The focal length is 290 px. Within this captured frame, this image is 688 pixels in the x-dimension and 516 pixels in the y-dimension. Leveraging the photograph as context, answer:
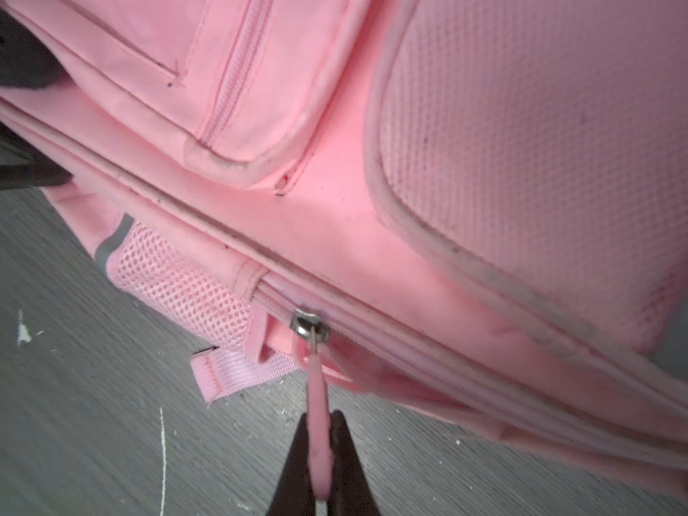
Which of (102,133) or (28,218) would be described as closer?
(102,133)

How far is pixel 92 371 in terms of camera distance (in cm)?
16.7

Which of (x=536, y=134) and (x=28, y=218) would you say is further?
(x=28, y=218)

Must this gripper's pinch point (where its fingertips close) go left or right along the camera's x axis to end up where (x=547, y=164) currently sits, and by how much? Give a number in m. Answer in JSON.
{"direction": "right", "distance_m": 0.054}

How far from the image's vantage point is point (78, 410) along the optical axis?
16.8cm

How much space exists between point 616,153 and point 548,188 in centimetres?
1.9

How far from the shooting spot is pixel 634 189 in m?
0.080

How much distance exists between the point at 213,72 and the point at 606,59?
0.373ft

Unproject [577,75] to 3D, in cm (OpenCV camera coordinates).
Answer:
(6.0, -4.4, 7.9)

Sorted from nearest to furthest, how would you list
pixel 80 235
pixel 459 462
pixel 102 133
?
pixel 102 133 < pixel 80 235 < pixel 459 462

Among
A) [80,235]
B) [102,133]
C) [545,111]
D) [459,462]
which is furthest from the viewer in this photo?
[459,462]

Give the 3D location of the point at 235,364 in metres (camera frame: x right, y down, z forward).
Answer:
(-0.061, 0.056, 0.159)

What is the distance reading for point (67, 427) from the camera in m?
0.169

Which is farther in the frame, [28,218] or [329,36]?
[28,218]

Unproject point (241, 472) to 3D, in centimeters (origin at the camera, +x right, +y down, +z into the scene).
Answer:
(-6.0, 11.6, 16.5)

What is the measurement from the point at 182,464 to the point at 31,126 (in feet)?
0.573

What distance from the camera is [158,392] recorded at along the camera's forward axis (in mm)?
166

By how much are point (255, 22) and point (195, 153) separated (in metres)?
0.044

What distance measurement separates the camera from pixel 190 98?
0.329 ft

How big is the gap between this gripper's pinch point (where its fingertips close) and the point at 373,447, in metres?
0.083

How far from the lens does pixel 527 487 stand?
0.520ft

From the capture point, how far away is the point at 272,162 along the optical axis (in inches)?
3.73

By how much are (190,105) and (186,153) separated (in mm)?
16

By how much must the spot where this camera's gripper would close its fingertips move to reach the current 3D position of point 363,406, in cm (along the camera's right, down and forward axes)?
(1.0, 2.5, 6.6)

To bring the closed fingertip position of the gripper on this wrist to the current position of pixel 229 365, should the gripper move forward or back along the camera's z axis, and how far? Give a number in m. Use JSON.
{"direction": "forward", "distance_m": 0.065}

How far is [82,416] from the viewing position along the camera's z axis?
16.8 cm
